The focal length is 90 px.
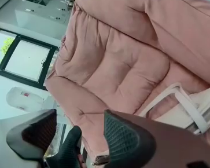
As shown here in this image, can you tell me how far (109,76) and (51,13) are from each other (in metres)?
1.466

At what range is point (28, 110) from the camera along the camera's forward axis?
812 mm

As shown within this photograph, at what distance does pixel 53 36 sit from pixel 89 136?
1.692 metres

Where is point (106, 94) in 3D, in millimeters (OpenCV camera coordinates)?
(10, 56, 472)

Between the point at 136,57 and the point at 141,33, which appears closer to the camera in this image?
the point at 141,33

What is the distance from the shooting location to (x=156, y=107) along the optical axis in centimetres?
39.1

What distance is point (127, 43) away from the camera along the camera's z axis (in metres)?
0.351

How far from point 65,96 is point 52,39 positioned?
60.26 inches

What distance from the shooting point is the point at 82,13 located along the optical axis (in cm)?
31.6

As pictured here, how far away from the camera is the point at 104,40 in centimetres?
36.7

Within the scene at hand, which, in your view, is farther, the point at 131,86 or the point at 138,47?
the point at 131,86

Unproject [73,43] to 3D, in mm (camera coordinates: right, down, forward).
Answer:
(-141, -189, 365)

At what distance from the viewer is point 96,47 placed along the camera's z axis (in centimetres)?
37.8

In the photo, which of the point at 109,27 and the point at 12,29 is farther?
the point at 12,29

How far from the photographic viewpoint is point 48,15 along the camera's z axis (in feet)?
2.998

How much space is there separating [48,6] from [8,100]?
5.349 feet

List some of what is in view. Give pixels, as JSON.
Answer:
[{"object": "backpack", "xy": [202, 106]}]

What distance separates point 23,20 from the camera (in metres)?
0.801
